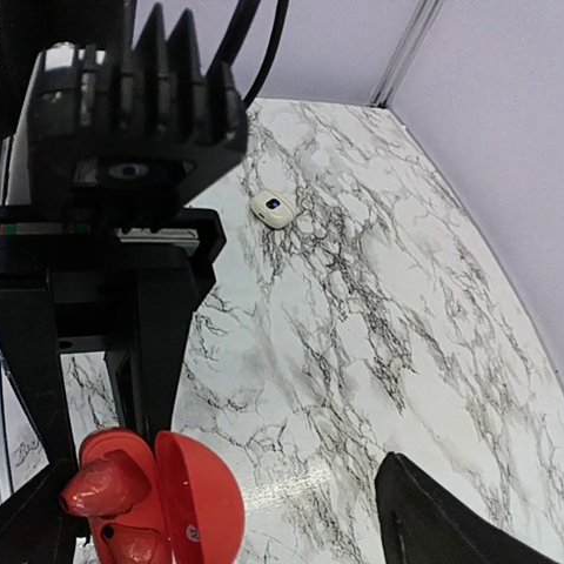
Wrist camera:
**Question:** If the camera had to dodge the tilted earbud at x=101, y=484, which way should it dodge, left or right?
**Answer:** Right

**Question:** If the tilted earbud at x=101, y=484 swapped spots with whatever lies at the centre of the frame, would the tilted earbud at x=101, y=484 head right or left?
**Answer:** Right

